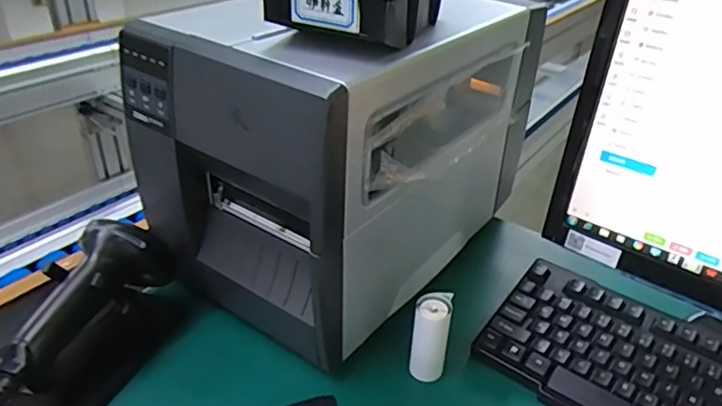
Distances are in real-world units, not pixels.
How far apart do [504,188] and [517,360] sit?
0.312m

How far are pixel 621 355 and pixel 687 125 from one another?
0.704 feet

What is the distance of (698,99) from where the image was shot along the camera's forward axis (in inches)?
18.05

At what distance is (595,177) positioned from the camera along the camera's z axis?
54.1 centimetres

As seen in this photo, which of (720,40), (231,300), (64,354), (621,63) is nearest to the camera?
(720,40)

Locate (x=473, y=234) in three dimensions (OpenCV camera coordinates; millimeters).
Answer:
(148, 41, 745)

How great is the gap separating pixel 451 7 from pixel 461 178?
7.09 inches

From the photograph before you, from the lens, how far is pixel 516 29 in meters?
0.593

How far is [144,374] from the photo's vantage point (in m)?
0.585

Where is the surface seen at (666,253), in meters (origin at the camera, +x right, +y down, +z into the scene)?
(0.282, 0.046, 0.521)

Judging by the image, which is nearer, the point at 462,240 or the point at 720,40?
the point at 720,40

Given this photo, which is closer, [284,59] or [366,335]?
[284,59]

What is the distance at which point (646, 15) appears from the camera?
45.8cm

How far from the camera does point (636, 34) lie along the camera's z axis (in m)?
0.468

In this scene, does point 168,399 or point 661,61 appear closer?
point 661,61

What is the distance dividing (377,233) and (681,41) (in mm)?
297

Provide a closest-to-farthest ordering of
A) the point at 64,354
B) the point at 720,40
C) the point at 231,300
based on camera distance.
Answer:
1. the point at 720,40
2. the point at 64,354
3. the point at 231,300

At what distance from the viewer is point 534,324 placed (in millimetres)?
560

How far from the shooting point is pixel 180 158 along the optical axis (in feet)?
1.765

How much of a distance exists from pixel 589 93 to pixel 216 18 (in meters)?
0.448

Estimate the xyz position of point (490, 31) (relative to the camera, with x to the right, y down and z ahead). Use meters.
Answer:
(0.124, -0.165, 0.543)

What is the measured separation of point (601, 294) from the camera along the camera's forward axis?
1.901ft

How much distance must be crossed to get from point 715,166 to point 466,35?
0.780 ft
